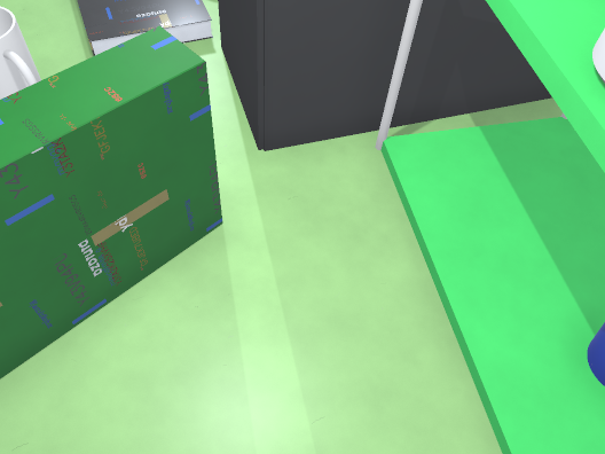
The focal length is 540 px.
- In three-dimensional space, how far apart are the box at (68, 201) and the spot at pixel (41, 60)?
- approx. 42.9 cm
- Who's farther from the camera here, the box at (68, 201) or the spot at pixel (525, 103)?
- the spot at pixel (525, 103)
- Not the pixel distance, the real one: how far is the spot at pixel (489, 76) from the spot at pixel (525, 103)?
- approx. 9.9 cm
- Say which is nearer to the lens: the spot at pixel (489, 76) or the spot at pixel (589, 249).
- the spot at pixel (589, 249)
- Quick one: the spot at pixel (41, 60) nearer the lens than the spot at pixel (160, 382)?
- no
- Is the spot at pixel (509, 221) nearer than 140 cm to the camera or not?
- yes
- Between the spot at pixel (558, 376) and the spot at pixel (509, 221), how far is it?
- approx. 17.9 cm
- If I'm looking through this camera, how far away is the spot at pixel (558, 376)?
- approx. 50.1 cm
